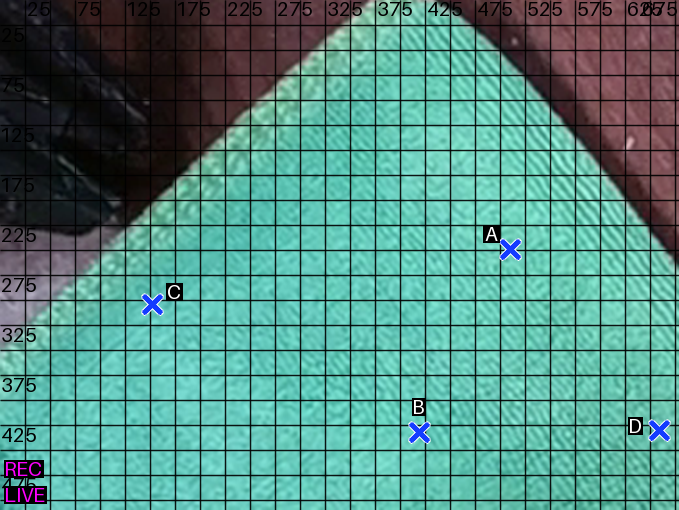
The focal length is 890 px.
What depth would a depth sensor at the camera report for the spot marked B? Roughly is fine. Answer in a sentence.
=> The spot marked B has a depth from the camera of 6 inches.
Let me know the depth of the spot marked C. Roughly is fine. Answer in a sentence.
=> The spot marked C appears at a camera distance of 6 inches.
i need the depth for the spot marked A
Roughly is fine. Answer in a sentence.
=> The camera sees the spot marked A at a depth of 6 inches.
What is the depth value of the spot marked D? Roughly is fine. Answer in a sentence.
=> Along the camera's viewing axis, the spot marked D is 5 inches out.
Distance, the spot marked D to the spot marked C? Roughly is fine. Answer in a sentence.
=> Between the spot marked D and the spot marked C, the distance is 4 inches.
